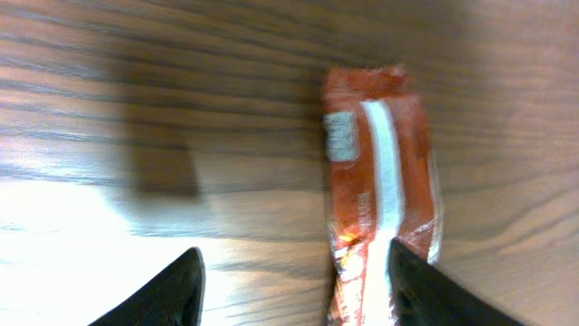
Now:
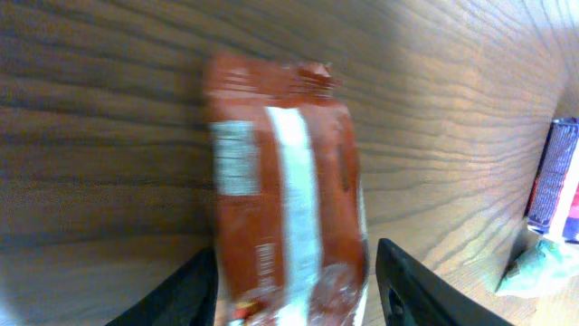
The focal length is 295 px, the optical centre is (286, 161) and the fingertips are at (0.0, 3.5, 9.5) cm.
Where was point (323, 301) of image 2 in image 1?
[406, 235]
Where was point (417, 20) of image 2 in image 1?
[484, 14]
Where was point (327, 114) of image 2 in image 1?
[402, 104]
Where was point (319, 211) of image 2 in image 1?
[400, 172]
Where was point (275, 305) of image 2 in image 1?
[370, 237]
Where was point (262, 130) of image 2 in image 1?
[358, 117]
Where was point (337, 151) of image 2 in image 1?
[411, 130]
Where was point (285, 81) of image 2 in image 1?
[371, 83]
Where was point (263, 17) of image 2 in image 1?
[354, 39]
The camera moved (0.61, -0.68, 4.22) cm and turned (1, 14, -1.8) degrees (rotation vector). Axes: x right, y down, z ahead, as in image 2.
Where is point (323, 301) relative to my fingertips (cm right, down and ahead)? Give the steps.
Same point in image 1: (406, 235)
Lens distortion: small
With the camera's turn undone = (406, 235) rotated by (-1, -14, 1.8) degrees = (326, 238)
Shift in y = 238 - 301 = -63 px
Pixels from centre = 238 - 161 = 77 px
Depth = (focal length · move down - pixels from centre · move ahead) / shift = (295 · (-0.68) - 77 · 4.22) / (-63) = (-200.6 - 324.94) / (-63) = -525.54 / (-63) = 8.3 cm
Right of the camera = (x - centre x) · depth / focal length = (323 - 286) · 8.3 / 295 = 1.0 cm
Down from the camera = (y - centre y) · depth / focal length = (301 - 161) · 8.3 / 295 = 3.9 cm
From the fingertips = (right, down, depth) - fingertips = (1.0, 3.9, 8.3) - (0.0, 3.5, 9.5) = (1.0, 0.4, -1.2) cm
Is that point where the fingertips would close? yes
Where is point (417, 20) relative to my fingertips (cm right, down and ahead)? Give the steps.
Same point in image 1: (484, 14)
Lens distortion: small
With the camera's turn undone = (484, 14) rotated by (-1, -14, 1.8) degrees = (395, 42)
Shift in x = 395 - 417 = -22 px
Pixels from centre = 395 - 286 = 109 px
Depth = (focal length · move right - pixels from centre · move ahead) / shift = (295 · 0.61 - 109 · 4.22) / (-22) = (179.95 - 459.98) / (-22) = -280.03 / (-22) = 12.7 cm
Right of the camera = (x - centre x) · depth / focal length = (417 - 286) · 12.7 / 295 = 5.6 cm
Down from the camera = (y - centre y) · depth / focal length = (20 - 161) · 12.7 / 295 = -6.1 cm
From the fingertips = (right, down, depth) - fingertips = (5.6, -6.1, 12.7) - (0.0, 3.5, 9.5) = (5.6, -9.6, 3.2) cm
Is that point where the fingertips would close? no
